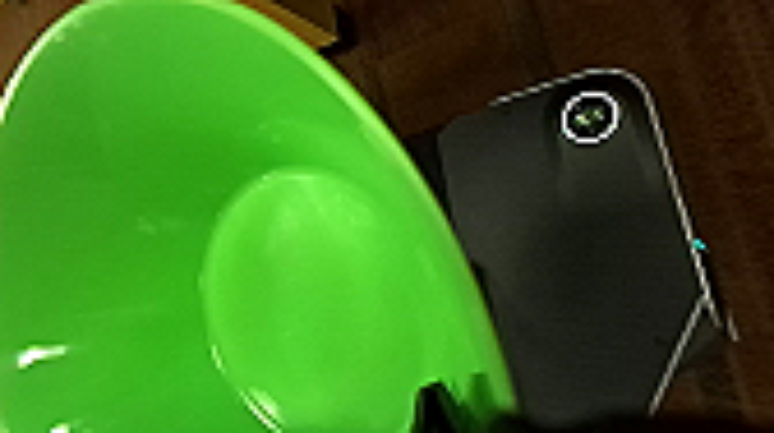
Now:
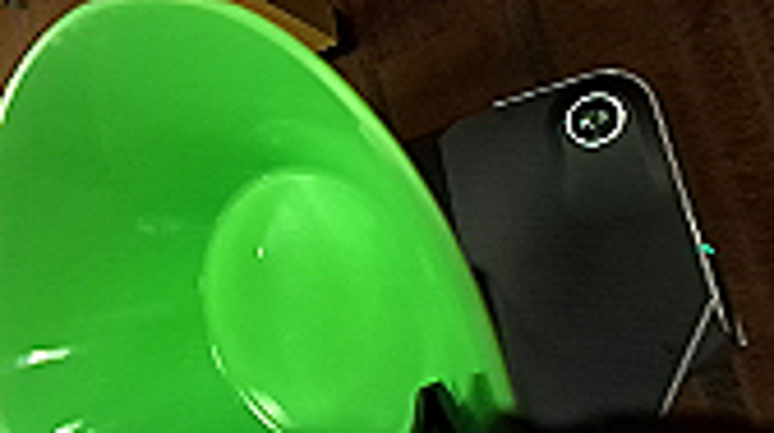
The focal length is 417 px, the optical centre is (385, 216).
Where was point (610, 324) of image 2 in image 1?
[604, 319]
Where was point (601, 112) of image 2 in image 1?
[596, 109]
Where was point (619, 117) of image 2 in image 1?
[615, 114]
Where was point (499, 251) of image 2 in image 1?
[496, 246]
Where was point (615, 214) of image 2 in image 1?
[609, 210]
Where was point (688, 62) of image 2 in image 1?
[685, 60]
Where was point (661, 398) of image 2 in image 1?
[651, 395]
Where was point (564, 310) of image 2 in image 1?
[559, 305]
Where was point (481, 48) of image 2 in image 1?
[480, 45]
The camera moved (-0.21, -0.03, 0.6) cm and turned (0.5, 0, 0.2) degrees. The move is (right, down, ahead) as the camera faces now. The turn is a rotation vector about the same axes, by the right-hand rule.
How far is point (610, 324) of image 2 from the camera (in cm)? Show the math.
Match in image 1: (604, 319)
Lens distortion: small
Without the rotation = (604, 319) rotated by (-0.5, 0, -0.2) degrees = (605, 322)
Disparity in x = 605 - 610 = -5 px, too small to triangulate
Depth ~ 40.9 cm
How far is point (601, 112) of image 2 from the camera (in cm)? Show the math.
Match in image 1: (596, 109)
Lens distortion: small
Without the rotation = (596, 109) rotated by (-0.5, 0, -0.2) degrees = (595, 112)
Disparity in x = 595 - 601 = -6 px, too small to triangulate
Depth ~ 41.9 cm
